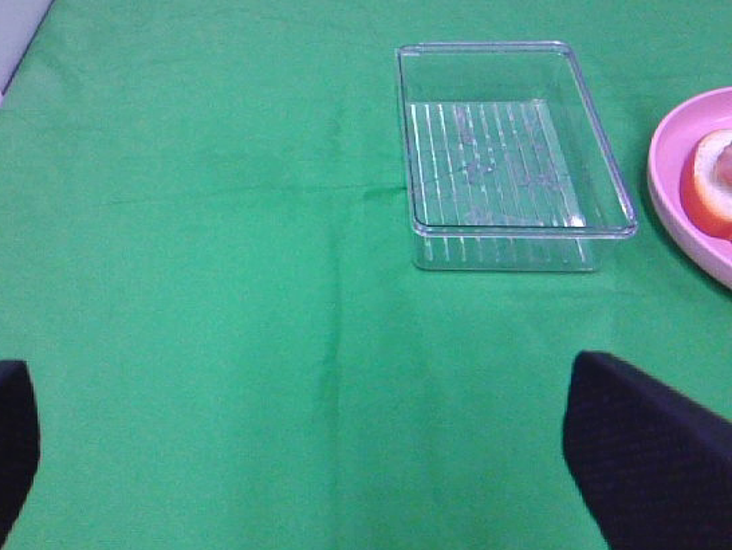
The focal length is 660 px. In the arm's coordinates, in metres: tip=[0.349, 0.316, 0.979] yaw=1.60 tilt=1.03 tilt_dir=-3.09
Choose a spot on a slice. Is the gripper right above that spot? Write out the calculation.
Slice: at (707, 176)
Going straight down, the gripper lands: below the picture
Gap right in the picture ≈ 0.275 m
Gap up in the picture ≈ 0.258 m
Picture right, in the arm's axes = (cos(yaw), sin(yaw)) = (cos(1.60), sin(1.60)) = (-0.029, 1.000)
Picture up, in the arm's axes = (-sin(yaw), cos(yaw)) = (-1.000, -0.029)
Move = gap right * picture right + gap up * picture up = 0.275 * (-0.029, 1.000) + 0.258 * (-1.000, -0.029) = (-0.266, 0.268) m
Target = tip + move = (0.349, 0.316) + (-0.266, 0.268) = (0.083, 0.584) m
Distance to move = sqrt((-0.266)^2 + 0.268^2) = 0.378 m
Lined up (within 0.02 m)? 0.378 >= 0.02, so no
